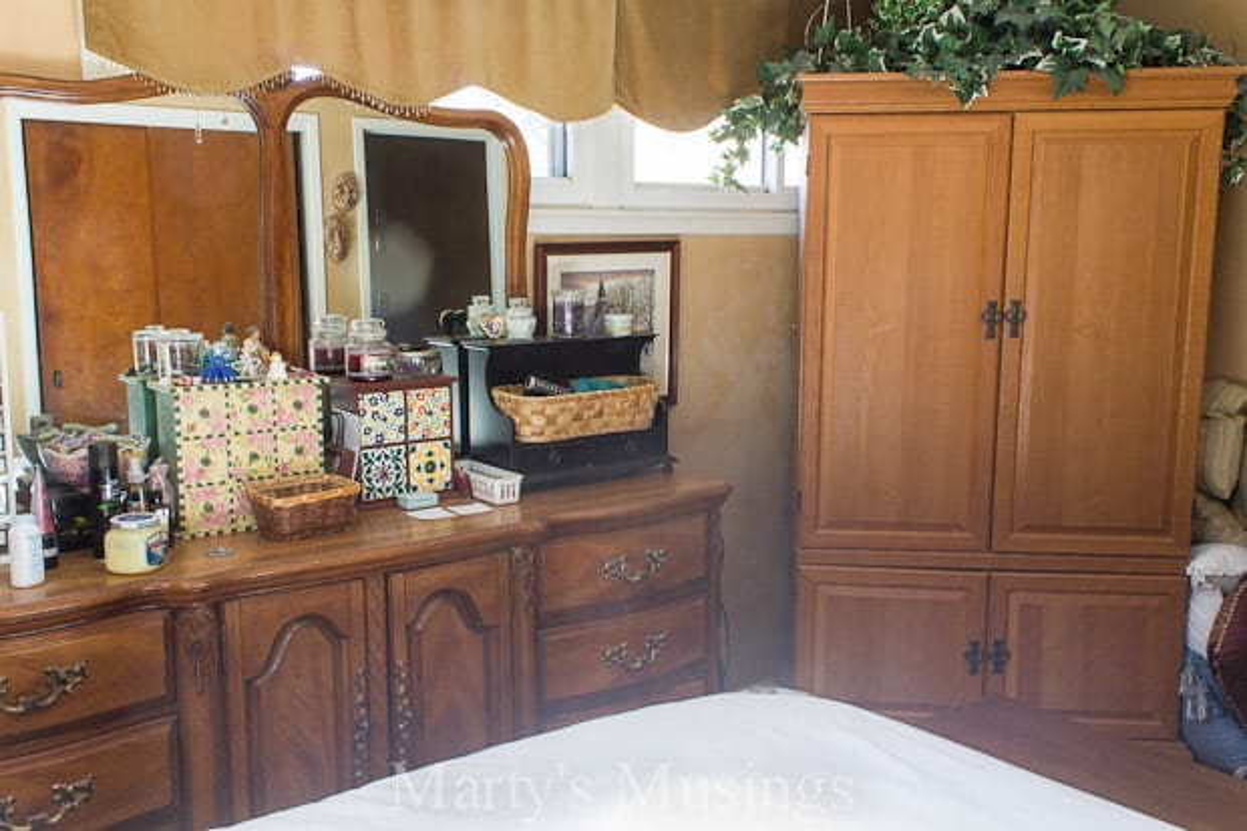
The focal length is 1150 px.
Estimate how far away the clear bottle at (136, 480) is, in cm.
212.5
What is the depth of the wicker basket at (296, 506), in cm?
223.0
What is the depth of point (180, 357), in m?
2.297
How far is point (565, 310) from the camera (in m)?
2.902
